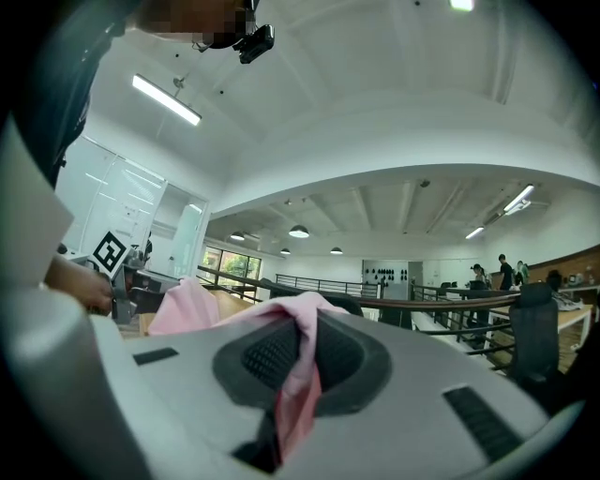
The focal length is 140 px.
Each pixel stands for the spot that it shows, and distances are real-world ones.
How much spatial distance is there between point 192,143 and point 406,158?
3.924 meters

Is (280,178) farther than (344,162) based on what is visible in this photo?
Yes

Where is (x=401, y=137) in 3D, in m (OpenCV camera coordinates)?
(1.074, -1.137, 1.195)

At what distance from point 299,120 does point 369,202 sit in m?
3.581

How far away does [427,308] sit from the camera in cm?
82.8

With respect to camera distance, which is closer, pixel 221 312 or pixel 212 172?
pixel 221 312

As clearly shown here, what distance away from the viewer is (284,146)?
86.86 inches

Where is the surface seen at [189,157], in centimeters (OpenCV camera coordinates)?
(-250.3, -178.4, 231.4)

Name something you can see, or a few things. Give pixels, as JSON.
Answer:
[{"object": "cloth", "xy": [298, 370]}]

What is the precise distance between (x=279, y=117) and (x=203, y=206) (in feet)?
8.002

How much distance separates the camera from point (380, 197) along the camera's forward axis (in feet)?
14.185

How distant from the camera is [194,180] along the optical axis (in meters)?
2.478

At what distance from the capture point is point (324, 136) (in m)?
1.786

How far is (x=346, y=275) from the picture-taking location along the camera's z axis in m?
7.124

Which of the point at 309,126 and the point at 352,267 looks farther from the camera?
the point at 352,267

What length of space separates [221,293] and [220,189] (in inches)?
101.12

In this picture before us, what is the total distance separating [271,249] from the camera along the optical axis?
6.881 metres

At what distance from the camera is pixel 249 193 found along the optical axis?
2231mm
